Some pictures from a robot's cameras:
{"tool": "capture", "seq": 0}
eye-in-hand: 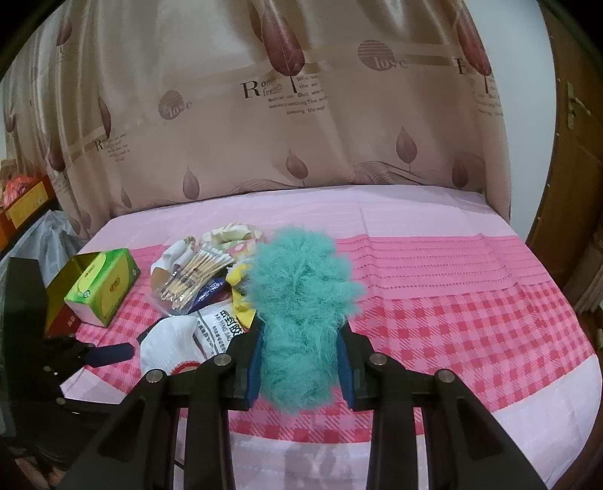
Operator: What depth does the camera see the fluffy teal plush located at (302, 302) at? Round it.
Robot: Looks like 12 cm.
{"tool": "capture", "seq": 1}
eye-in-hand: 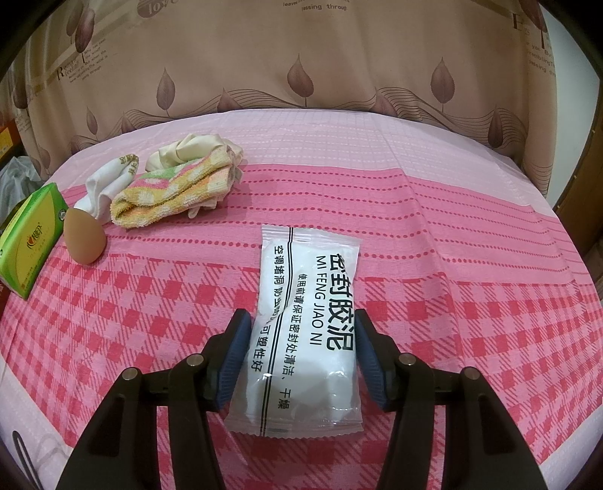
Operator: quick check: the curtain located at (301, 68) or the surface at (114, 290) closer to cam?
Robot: Looks like the surface at (114, 290).
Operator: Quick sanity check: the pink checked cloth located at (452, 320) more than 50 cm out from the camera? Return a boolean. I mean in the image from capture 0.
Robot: False
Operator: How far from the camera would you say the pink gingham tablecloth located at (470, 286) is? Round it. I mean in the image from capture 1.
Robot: Looks like 13 cm.
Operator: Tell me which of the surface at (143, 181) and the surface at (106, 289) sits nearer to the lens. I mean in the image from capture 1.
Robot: That's the surface at (106, 289).
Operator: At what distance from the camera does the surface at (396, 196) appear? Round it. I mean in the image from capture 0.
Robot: Roughly 47 cm from the viewpoint.
